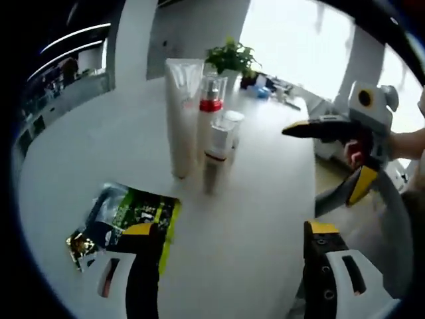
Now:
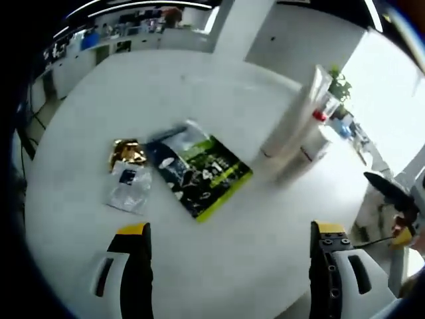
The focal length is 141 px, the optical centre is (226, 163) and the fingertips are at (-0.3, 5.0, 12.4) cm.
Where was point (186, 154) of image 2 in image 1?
[117, 219]
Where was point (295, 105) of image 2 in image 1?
[170, 116]
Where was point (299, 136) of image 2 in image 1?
[199, 142]
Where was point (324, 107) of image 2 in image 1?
[211, 94]
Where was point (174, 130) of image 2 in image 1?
[98, 202]
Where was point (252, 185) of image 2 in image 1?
[186, 211]
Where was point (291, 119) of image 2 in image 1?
[176, 133]
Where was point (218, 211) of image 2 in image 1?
[170, 254]
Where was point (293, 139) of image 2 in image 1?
[195, 148]
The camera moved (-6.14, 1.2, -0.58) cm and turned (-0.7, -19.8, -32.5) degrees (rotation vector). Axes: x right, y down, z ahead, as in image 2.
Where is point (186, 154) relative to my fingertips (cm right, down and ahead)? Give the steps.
Match in image 1: (117, 219)
Lens distortion: too large to triangulate
Depth by eye ≈ 20.5 cm
Right of the camera ≈ -6.0 cm
Down from the camera ≈ -1.4 cm
Offset = (right, down, depth) − fingertips = (-6.0, -1.4, 20.5) − (-0.3, 5.0, 12.4) = (-5.7, -6.4, 8.1) cm
Between the fingers? no
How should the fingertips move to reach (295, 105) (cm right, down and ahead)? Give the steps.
Match in image 1: (170, 116)
Lens distortion: too large to triangulate
Depth by eye ≈ 14.6 cm
Right of the camera ≈ 8.4 cm
Down from the camera ≈ -7.1 cm
Offset = (right, down, depth) − fingertips = (8.4, -7.1, 14.6) − (-0.3, 5.0, 12.4) = (8.7, -12.1, 2.2) cm
Between the fingers? no
